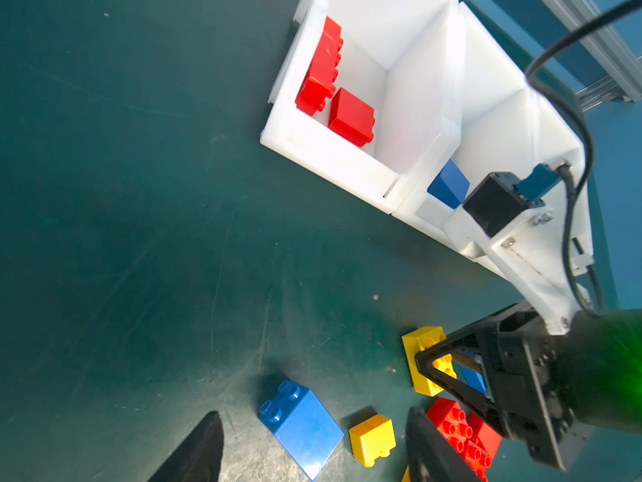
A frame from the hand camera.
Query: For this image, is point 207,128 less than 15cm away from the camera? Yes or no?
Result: no
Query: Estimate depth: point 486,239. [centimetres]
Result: roughly 15.9cm
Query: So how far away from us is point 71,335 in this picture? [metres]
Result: roughly 0.135m
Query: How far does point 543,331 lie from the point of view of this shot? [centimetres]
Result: roughly 16.2cm
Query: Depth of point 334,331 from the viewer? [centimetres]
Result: roughly 21.0cm
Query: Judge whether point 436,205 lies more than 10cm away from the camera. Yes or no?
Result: yes
